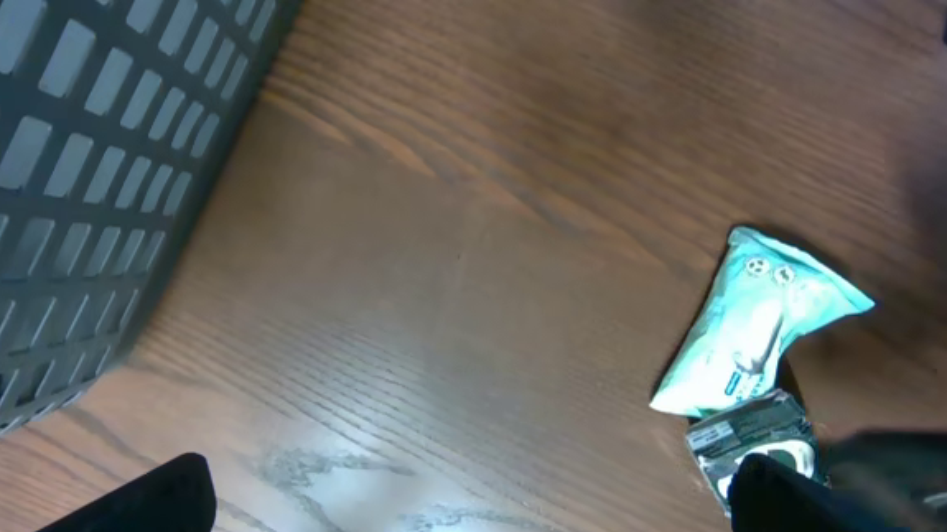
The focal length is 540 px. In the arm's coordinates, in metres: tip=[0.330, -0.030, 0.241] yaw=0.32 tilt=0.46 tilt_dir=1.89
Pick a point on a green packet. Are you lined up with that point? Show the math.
Green packet: at (779, 297)
Going straight down, the gripper lands at: (464, 353)
Gap right in the image ~ 0.183 m
Gap up in the image ~ 0.037 m
Image right, in the arm's axes = (cos(yaw), sin(yaw)) = (cos(0.32), sin(0.32)) = (0.949, 0.315)
Image up, in the arm's axes = (-sin(yaw), cos(yaw)) = (-0.315, 0.949)
Move = gap right * image right + gap up * image up = 0.183 * (0.949, 0.315) + 0.037 * (-0.315, 0.949) = (0.162, 0.093) m
Target = tip + move = (0.330, -0.030) + (0.162, 0.093) = (0.492, 0.063) m
Distance to move = sqrt(0.162**2 + 0.093**2) = 0.187 m
Lined up (within 0.02 m)? 0.187 >= 0.02, so no
